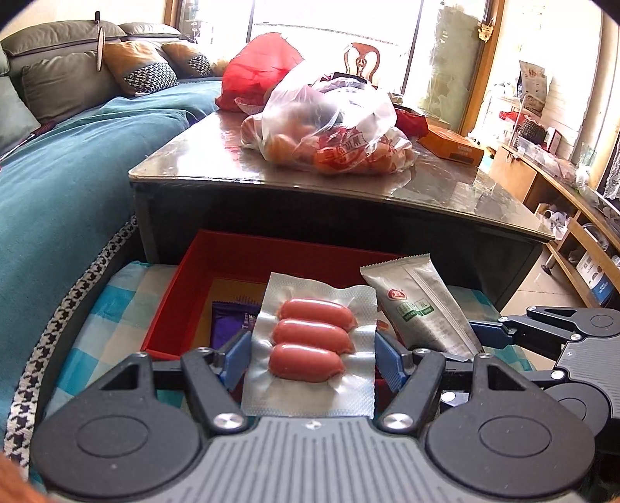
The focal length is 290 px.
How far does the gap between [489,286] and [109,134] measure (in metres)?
0.74

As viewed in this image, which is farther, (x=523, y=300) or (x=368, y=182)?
(x=523, y=300)

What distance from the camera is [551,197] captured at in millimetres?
1165

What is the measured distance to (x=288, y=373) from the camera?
0.422ft

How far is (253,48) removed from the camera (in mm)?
554

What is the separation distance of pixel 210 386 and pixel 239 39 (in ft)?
9.75

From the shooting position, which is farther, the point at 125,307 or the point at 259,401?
the point at 125,307

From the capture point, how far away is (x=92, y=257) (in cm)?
27.8

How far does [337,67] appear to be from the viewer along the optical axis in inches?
116.25

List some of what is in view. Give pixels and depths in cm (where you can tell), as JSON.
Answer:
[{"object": "red box", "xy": [248, 251], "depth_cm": 35.6}, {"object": "plastic bag", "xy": [329, 127], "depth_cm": 31.1}, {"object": "clear sausage pack", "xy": [312, 340]}]

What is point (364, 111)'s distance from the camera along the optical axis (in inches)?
13.02

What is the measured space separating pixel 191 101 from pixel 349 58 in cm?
318.5

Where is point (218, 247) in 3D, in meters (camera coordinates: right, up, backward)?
(-0.119, 0.027, -0.352)

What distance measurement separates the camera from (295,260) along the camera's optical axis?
0.36 metres

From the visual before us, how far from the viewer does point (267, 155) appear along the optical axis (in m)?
0.33

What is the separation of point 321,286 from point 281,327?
41mm

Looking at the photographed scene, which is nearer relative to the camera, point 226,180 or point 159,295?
point 226,180

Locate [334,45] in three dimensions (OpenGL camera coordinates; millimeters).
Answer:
(276, 2746, -2757)
